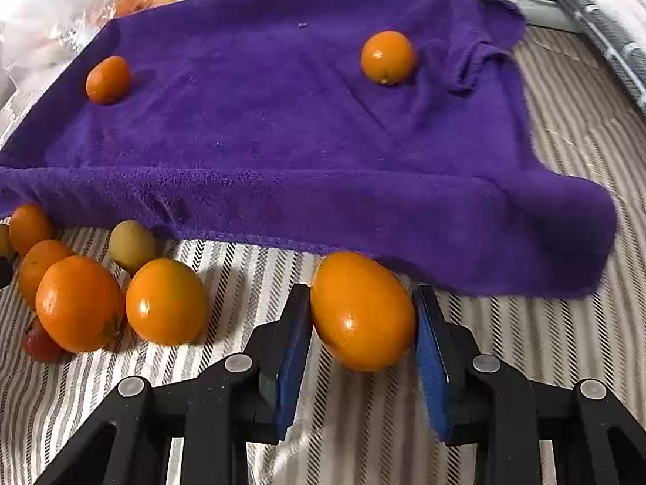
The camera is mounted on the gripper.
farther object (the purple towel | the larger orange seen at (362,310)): the purple towel
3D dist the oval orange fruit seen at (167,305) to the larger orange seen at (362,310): 72 millimeters
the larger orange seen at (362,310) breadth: 28 millimeters
